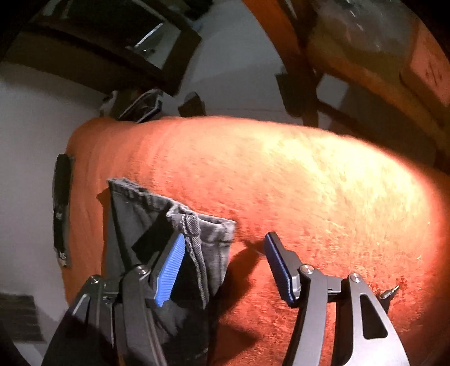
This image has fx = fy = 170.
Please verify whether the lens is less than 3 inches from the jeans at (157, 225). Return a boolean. False
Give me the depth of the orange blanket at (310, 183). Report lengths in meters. Somewhere near 0.124 meters.
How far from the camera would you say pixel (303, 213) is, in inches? 4.7 inches, roughly.
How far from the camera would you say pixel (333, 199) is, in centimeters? Close to 11.1 centimeters.
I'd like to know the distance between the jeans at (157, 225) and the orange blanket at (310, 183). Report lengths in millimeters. My estimate is 159 millimeters.
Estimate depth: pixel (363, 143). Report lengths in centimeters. 12.0 centimeters, roughly.
